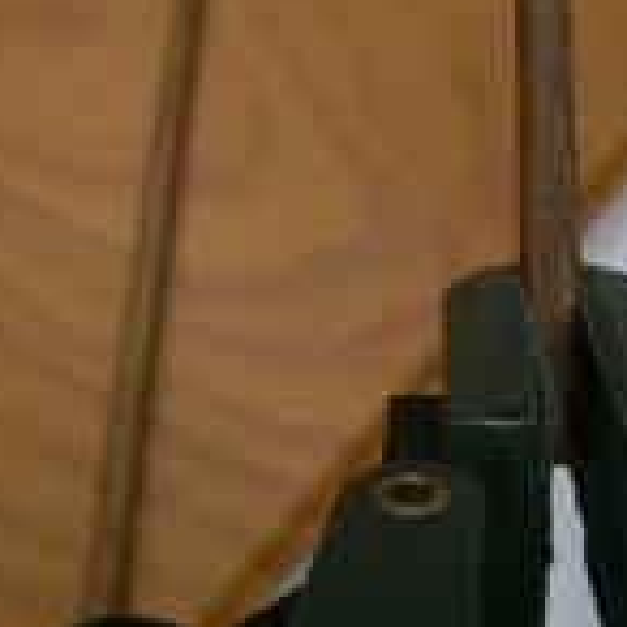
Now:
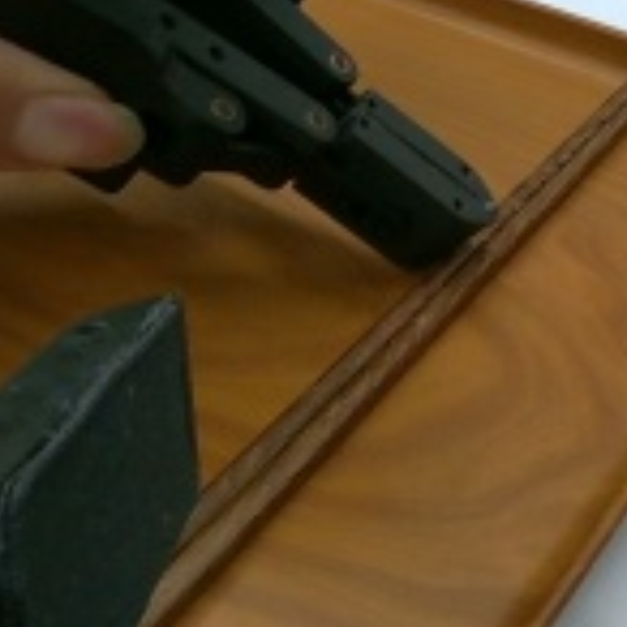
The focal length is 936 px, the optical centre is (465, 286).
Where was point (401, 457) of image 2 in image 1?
[268, 297]
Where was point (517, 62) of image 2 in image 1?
out of view
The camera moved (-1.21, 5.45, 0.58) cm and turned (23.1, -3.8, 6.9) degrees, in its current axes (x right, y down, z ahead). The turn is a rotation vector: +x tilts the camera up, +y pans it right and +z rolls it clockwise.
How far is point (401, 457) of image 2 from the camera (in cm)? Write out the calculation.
Same point in image 1: (268, 297)
Lens distortion: small
Without the rotation = (268, 297) rotated by (-23.1, 3.8, -6.9) degrees = (344, 718)
Disparity in y = 718 - 457 = 261 px
Pixels from centre = 718 - 286 = 432 px
Depth = (focal length × move down - pixels from centre × move ahead) / disparity = (936 × 5.45 - 432 × 0.58) / 261 = (5101.2 - 250.56) / 261 = 4850.64 / 261 = 18.6 cm
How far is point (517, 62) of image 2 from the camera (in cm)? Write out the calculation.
Same point in image 1: out of view, so can't triangulate
Estimated depth ≈ 28.8 cm
